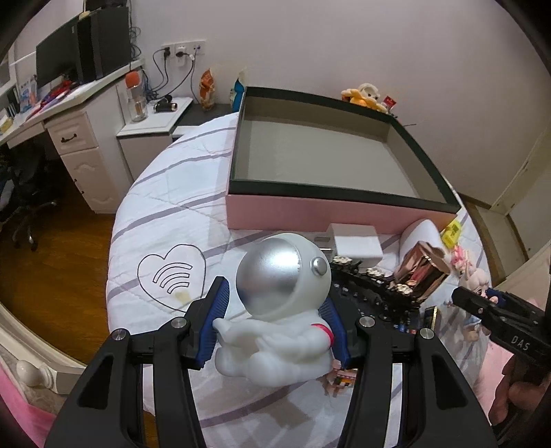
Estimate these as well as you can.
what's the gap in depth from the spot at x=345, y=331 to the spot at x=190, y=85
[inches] Roughly 33.6 in farther from the camera.
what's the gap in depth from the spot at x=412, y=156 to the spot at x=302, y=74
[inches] Roughly 24.8 in farther from the camera.
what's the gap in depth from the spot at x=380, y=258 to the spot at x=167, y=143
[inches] Roughly 25.5 in farther from the camera.
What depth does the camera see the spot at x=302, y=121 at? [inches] The camera is 12.9 in from the spot at x=302, y=121.
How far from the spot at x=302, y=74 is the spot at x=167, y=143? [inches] They're about 30.3 in apart.
